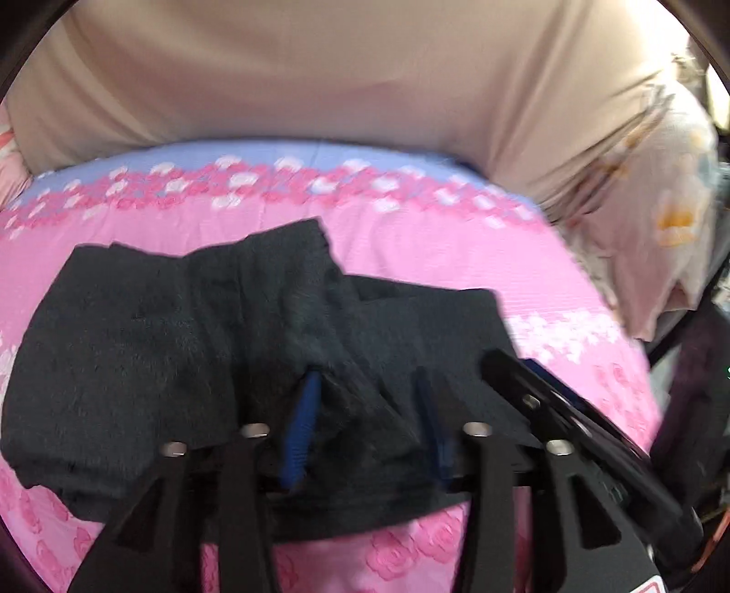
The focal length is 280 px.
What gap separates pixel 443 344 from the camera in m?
0.20

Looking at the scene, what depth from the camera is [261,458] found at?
68mm

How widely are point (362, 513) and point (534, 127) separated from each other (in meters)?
0.58

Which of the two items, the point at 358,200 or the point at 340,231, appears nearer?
the point at 340,231

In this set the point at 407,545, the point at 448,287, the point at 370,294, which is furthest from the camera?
the point at 448,287

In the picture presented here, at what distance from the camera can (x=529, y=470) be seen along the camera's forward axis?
6.0cm

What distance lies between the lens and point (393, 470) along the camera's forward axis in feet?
0.44

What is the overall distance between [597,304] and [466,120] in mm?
394

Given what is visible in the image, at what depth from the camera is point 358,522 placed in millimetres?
116

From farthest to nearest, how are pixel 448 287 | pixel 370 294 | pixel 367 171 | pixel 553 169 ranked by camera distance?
pixel 553 169 > pixel 367 171 > pixel 448 287 > pixel 370 294

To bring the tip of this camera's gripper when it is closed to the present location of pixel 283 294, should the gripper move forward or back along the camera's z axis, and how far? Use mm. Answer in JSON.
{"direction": "forward", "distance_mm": 38}

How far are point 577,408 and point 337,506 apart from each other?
12.4 cm

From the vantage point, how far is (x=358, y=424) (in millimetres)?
145

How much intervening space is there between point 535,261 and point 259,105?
461mm

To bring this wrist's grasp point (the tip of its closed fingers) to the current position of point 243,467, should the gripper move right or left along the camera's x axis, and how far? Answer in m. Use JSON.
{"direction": "left", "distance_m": 0.032}

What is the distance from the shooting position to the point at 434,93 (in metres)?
0.33

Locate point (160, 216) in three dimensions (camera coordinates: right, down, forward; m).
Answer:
(-0.213, -0.093, 0.223)

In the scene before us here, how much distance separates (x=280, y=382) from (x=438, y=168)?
0.45 meters

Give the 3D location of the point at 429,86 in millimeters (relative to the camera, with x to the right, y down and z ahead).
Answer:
(94, -326, 315)

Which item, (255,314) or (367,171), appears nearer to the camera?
(255,314)

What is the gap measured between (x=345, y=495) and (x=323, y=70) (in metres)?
0.43

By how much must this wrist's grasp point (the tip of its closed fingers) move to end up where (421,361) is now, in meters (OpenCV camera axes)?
(0.038, 0.003, 0.057)

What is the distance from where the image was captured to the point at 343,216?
290 mm

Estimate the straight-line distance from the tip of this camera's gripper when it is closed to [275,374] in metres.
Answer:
0.05

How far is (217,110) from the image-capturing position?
11.25 inches

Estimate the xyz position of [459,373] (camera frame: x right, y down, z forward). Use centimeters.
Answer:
(6.7, 4.8, 19.0)

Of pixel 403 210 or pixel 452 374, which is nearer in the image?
pixel 452 374
